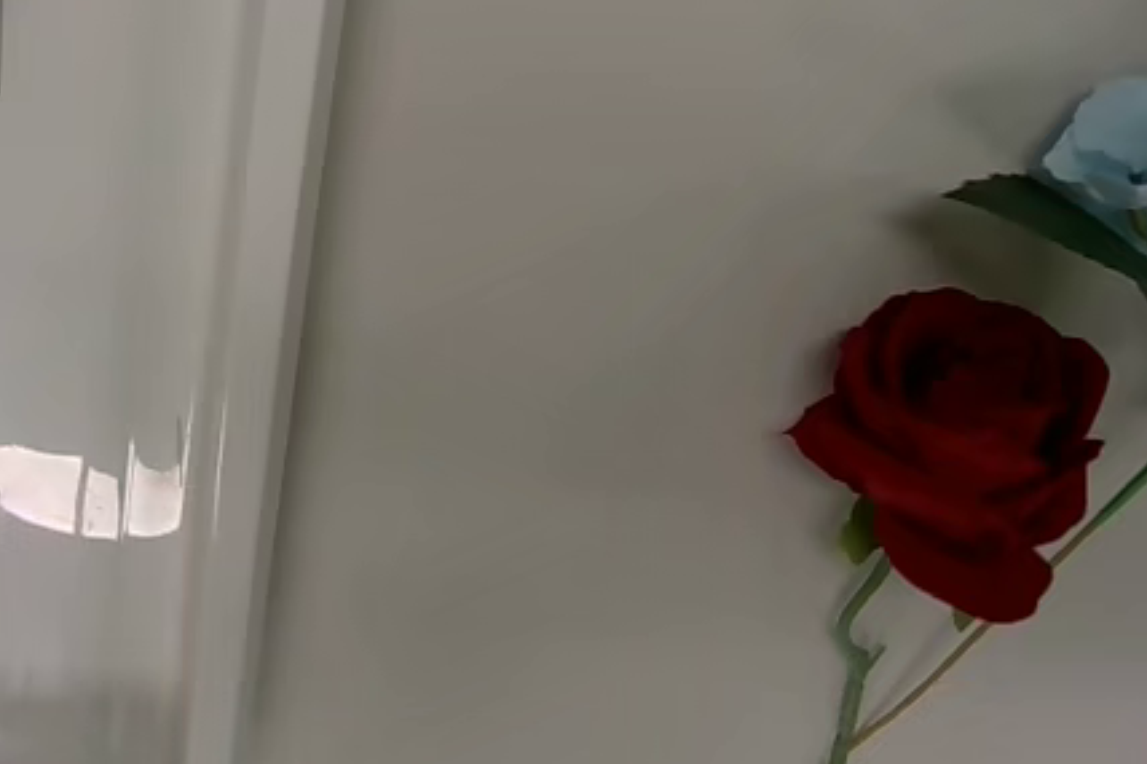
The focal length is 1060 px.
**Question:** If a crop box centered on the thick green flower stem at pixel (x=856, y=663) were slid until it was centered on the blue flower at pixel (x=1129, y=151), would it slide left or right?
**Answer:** Right.

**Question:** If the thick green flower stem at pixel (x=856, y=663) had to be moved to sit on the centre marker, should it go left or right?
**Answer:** Left.

